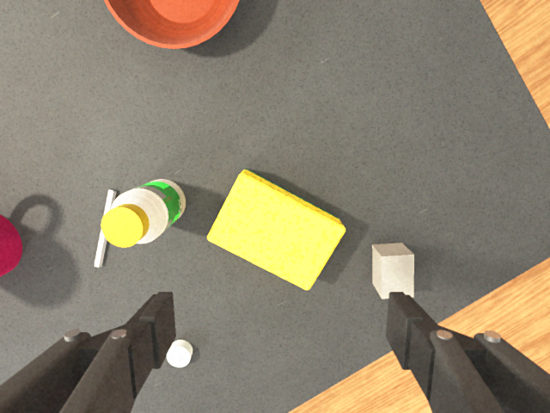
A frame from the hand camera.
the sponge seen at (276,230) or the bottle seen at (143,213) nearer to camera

bottle

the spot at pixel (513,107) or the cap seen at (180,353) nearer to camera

spot at pixel (513,107)

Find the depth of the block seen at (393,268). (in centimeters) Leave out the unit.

31.4

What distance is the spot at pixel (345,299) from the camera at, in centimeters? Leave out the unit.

35.7

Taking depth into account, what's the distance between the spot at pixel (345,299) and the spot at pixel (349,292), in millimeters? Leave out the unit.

8

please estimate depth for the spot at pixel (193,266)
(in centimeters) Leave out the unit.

35.1

